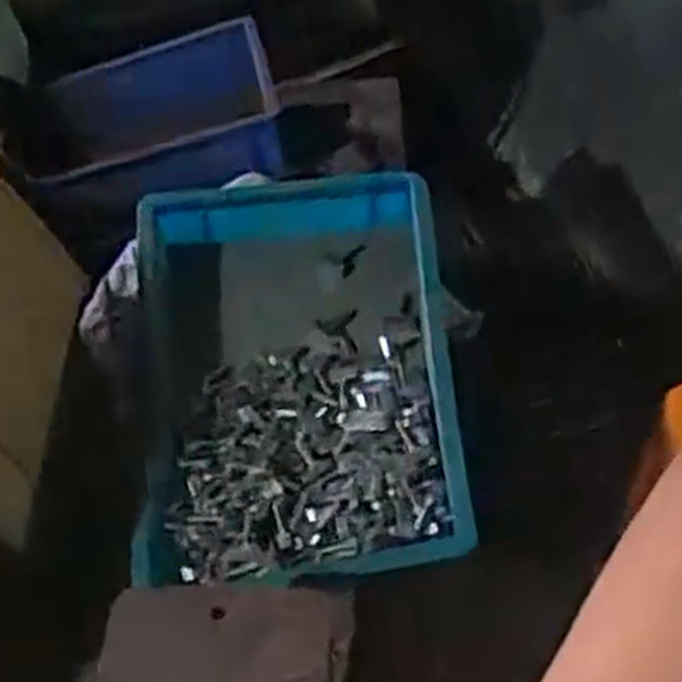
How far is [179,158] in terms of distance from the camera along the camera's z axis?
1.078 metres

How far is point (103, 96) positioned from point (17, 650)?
2.402ft

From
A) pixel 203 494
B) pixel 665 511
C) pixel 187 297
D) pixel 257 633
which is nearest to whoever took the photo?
pixel 665 511

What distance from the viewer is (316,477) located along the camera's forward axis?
824 mm

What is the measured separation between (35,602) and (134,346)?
268mm

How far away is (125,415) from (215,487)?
0.459 ft

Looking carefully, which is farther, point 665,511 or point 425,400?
point 425,400

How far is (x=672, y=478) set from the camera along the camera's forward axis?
0.392 meters

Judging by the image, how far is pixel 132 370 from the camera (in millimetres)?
925

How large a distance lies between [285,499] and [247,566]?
63 millimetres

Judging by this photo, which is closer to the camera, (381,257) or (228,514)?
(228,514)

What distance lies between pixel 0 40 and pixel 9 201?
50.2 centimetres

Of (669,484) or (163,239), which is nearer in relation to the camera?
(669,484)

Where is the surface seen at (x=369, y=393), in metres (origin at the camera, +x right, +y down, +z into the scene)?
(0.023, 0.043, 0.859)

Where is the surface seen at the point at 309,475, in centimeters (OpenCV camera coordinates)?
(-2.5, 10.6, 82.7)

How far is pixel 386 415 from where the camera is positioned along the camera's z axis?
2.749 feet

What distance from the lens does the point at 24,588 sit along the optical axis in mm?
730

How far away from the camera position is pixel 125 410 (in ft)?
3.010

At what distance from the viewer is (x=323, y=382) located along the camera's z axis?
34.80 inches

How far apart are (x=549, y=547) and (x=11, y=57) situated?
89.6 cm

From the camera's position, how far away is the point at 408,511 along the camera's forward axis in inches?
30.62

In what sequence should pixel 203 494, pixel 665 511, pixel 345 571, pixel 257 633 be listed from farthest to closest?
pixel 203 494
pixel 345 571
pixel 257 633
pixel 665 511

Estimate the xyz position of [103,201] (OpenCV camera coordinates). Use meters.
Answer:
(-0.243, -0.143, 1.082)
